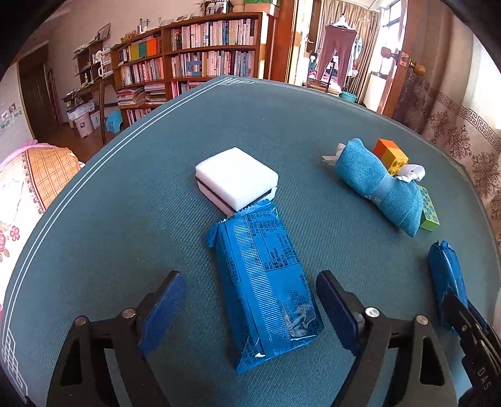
Of the teal table at pixel (x=125, y=219) and the orange-and-yellow brick at pixel (x=390, y=153), the more remote from the camera is the orange-and-yellow brick.
From the rolled blue cloth at pixel (x=375, y=185) to the white sponge at pixel (x=236, y=180) it is 12.7 centimeters.
Comparing the rolled blue cloth at pixel (x=375, y=185) with the blue snack packet at pixel (x=263, y=287), the nearer to the camera is the blue snack packet.
